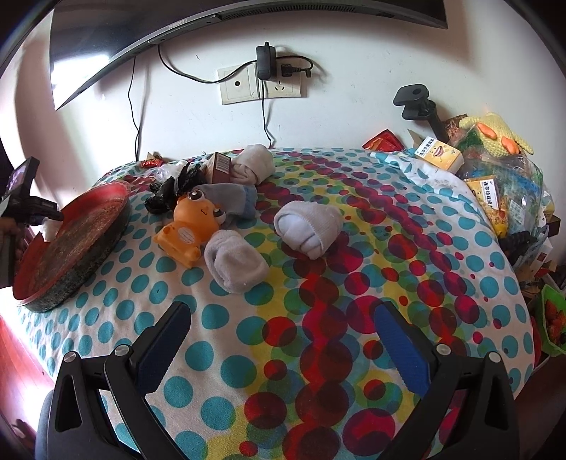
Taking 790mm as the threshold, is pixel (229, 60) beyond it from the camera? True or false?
False
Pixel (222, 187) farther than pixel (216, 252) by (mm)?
About 87mm
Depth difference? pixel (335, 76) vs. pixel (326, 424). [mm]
About 240mm
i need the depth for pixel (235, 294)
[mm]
About 178mm
